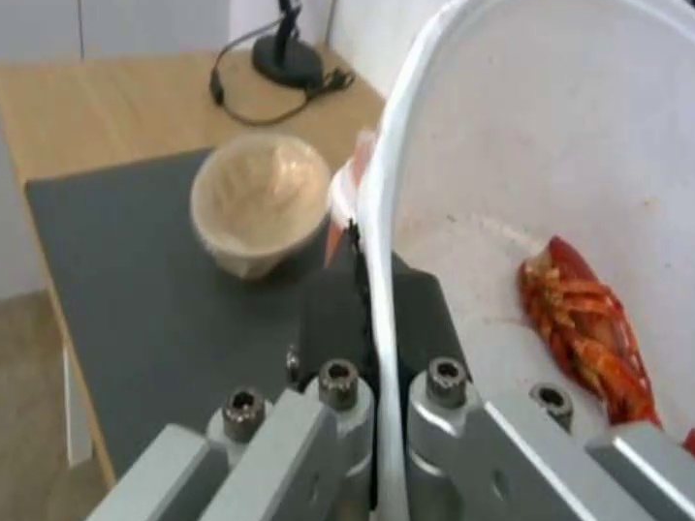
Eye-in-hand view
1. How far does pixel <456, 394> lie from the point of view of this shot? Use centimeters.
about 9.2 cm
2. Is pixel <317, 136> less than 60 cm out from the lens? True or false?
false
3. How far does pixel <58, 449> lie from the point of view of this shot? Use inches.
about 41.5 in
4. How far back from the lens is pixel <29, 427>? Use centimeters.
about 106.1 cm
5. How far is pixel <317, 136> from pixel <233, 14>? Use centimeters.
about 68.6 cm
